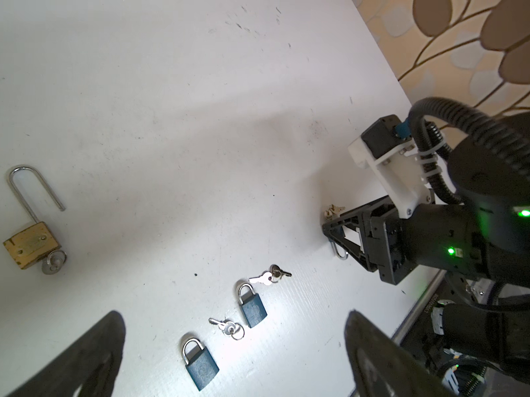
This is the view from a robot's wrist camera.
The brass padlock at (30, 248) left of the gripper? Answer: yes
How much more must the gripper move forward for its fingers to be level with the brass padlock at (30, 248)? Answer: 9.0cm
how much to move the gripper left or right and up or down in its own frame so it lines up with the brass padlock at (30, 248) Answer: 17.1cm left; 3.1cm down
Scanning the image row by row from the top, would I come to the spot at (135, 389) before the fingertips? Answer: no
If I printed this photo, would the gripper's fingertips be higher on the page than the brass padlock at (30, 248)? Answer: no
